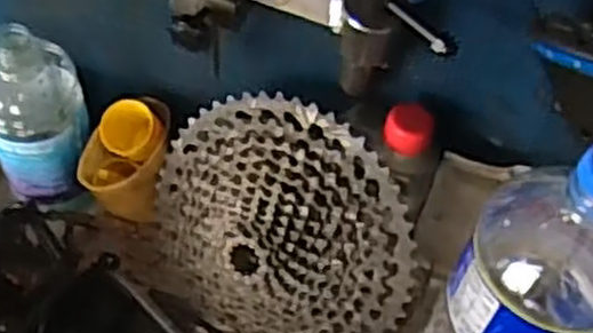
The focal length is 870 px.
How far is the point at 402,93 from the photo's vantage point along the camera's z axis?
57.5cm

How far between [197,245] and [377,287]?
13.5cm

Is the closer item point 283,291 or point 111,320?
point 283,291

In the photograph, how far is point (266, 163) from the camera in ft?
1.879

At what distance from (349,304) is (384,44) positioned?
17.7 cm

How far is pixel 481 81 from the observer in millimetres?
560

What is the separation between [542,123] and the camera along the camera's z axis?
56.0 cm

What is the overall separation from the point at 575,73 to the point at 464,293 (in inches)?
5.21

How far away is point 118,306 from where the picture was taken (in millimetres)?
662

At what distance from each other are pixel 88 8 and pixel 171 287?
0.218 meters

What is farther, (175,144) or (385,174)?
(175,144)

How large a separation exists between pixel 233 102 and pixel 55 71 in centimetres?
13.6

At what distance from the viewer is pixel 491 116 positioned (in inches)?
22.45

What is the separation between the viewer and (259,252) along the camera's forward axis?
0.560 m

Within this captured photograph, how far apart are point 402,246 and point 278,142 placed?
4.13 inches

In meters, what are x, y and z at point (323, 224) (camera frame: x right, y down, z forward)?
(0.018, 0.038, 0.562)

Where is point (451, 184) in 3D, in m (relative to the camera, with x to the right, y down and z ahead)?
(0.108, 0.013, 0.611)

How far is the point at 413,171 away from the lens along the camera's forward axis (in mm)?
557

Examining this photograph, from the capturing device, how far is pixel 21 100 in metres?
0.607

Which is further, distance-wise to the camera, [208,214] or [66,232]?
[66,232]

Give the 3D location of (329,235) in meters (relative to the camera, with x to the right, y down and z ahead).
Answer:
(0.021, 0.044, 0.563)
